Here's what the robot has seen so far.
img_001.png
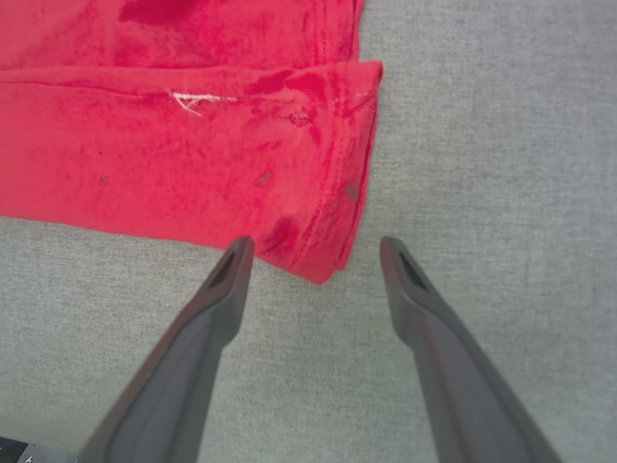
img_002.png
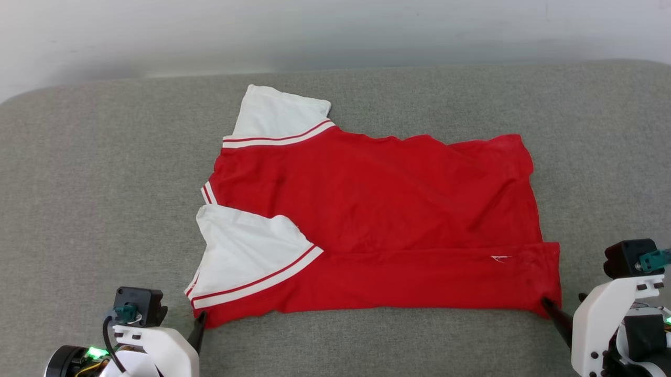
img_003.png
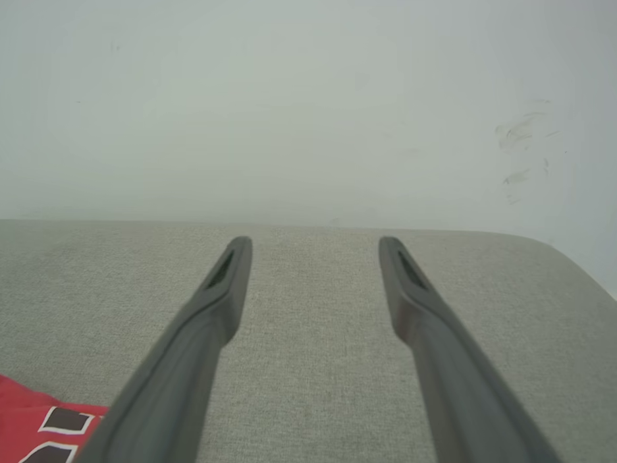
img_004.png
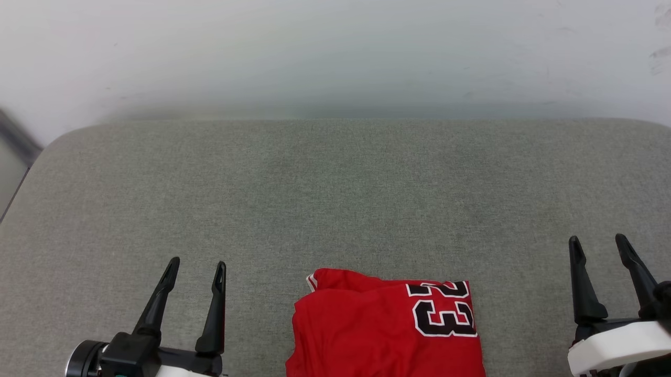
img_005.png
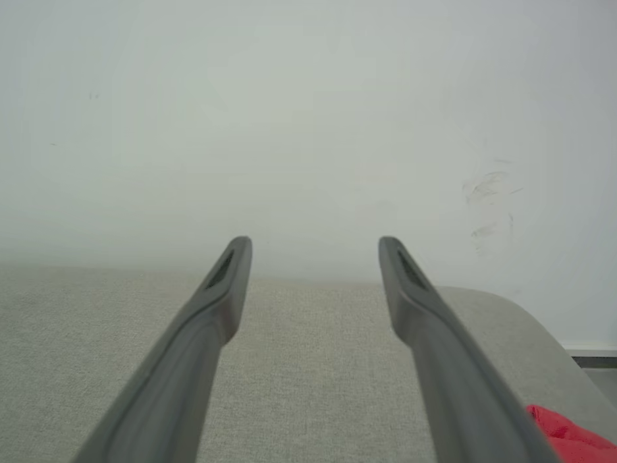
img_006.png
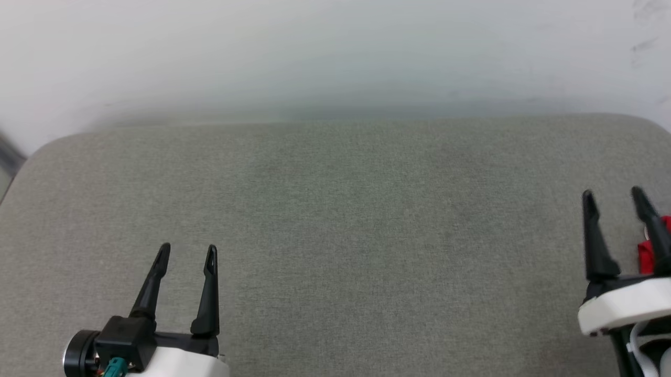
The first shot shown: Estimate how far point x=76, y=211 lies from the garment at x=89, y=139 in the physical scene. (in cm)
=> 3
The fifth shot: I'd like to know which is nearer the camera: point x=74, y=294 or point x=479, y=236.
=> point x=74, y=294
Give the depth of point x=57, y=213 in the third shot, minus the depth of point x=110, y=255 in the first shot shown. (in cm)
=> 59
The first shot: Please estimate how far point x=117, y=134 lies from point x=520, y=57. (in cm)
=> 19
